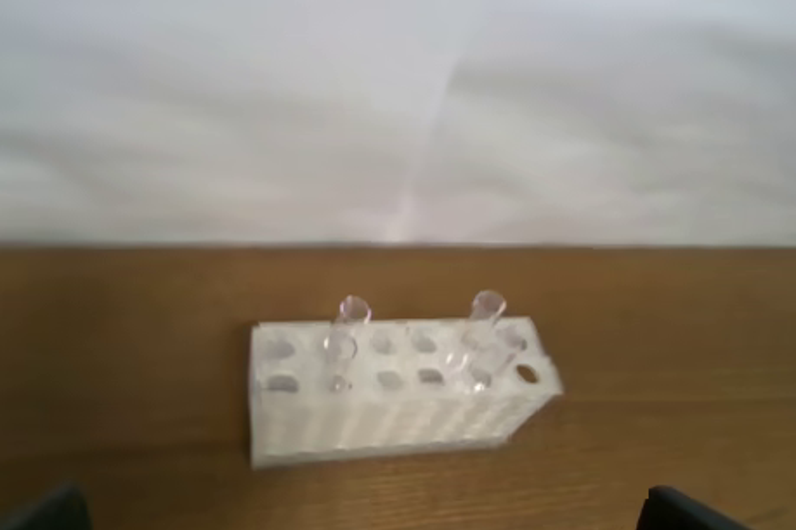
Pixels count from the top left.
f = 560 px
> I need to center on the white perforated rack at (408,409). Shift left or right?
Right.
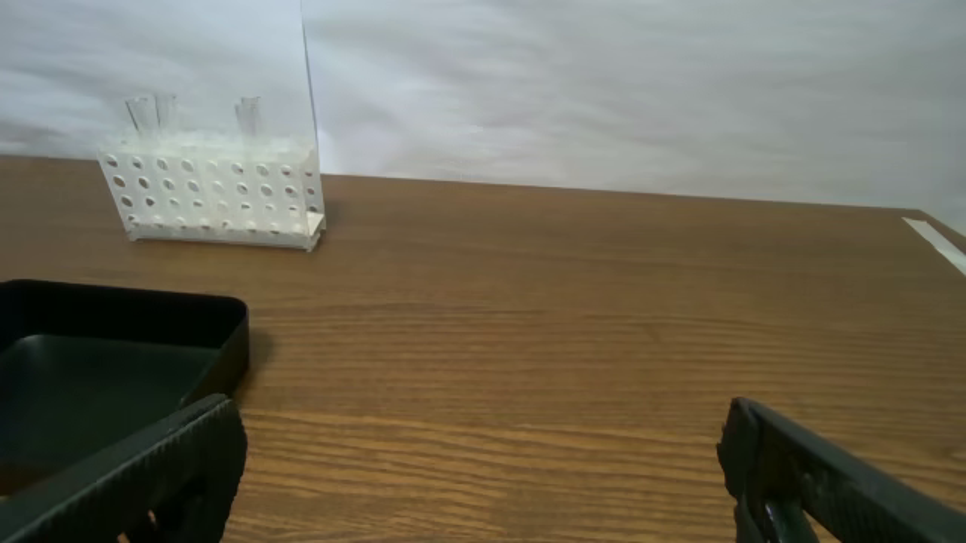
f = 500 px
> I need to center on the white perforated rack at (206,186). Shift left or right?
Left.
